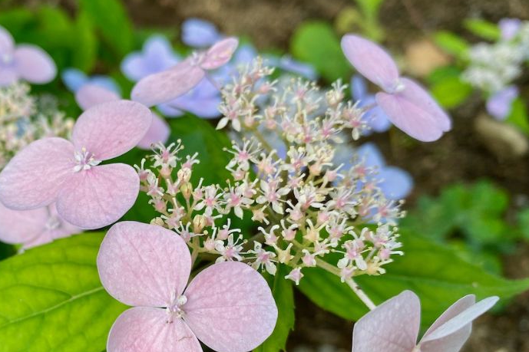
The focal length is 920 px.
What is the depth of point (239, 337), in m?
0.15
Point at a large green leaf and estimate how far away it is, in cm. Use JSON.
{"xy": [25, 316], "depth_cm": 17.5}
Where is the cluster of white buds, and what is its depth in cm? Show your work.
Pixel: (279, 185)
Opposite edges: (154, 148), (396, 219)
Apparent size = √((396 - 154)² + (219 - 148)²) = 252 px
Physical size ≈ 4.7 cm
Depth = focal length · physical size / apparent size = 920 · 4.7 / 252 = 17.2 cm
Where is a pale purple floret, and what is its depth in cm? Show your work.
Pixel: (176, 309)
Opposite edges: (97, 261), (249, 350)
Apparent size = √((249 - 97)² + (350 - 261)²) = 176 px
Physical size ≈ 3.0 cm
Depth = focal length · physical size / apparent size = 920 · 3.0 / 176 = 15.7 cm
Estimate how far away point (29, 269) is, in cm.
17.8
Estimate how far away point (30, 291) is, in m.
0.18
